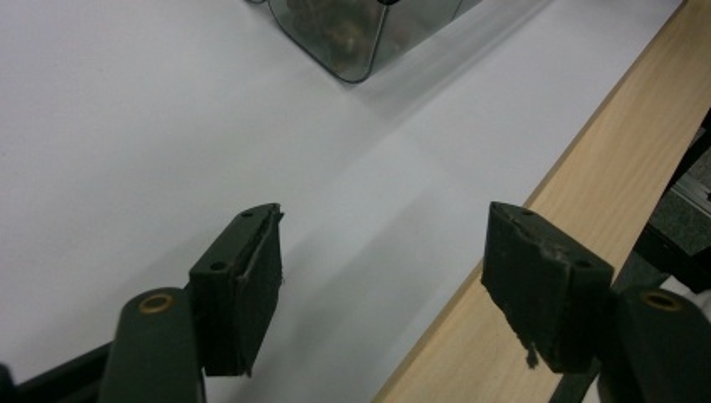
Please tell me the depth of the spot at pixel 235,125 as seen from the camera. Roughly is fine. 5 in
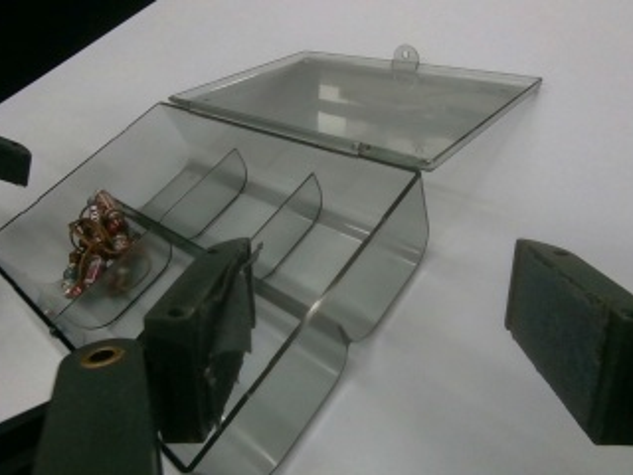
Please tell me the depth of the spot at pixel 382,321 as seen from the camera. Roughly is fine. 7 in
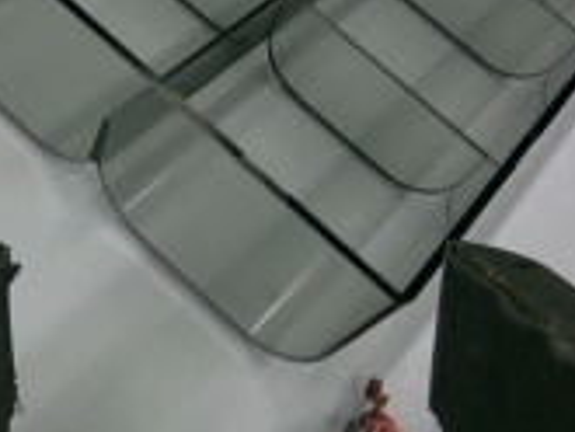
Please tell me the depth of the spot at pixel 231,343 as seen from the camera. Roughly is fine. 6 in
